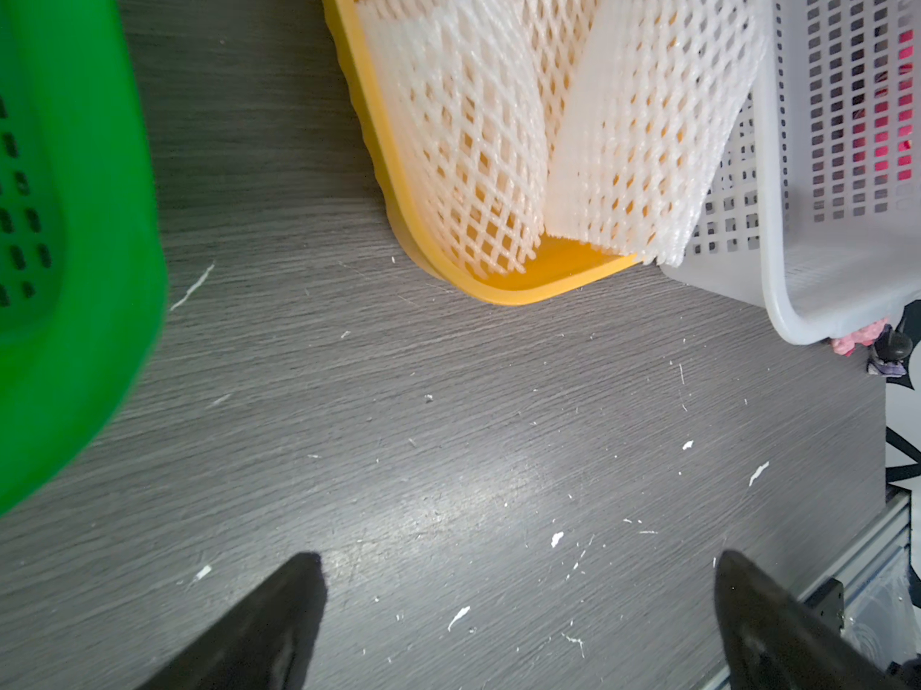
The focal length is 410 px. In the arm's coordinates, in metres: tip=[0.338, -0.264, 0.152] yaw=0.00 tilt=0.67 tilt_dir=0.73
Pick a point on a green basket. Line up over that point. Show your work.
Green basket: at (40, 258)
Going straight down, the gripper lands at: (379, 444)
Error right in the picture ≈ -0.117 m
Error up in the picture ≈ 0.080 m
Picture right, in the arm's axes = (cos(yaw), sin(yaw)) = (cos(0.00), sin(0.00)) = (1.000, 0.000)
Picture up, in the arm's axes = (-sin(yaw), cos(yaw)) = (0.000, 1.000)
Move = error right · picture right + error up · picture up = -0.117 · (1.000, 0.000) + 0.080 · (0.000, 1.000) = (-0.117, 0.080) m
Goal = tip + move = (0.338, -0.264) + (-0.117, 0.080) = (0.221, -0.184) m
Length of the move = √((-0.117)² + 0.080²) = 0.142 m
Already lined up (within 0.02 m)? 0.142 ≥ 0.02, so no
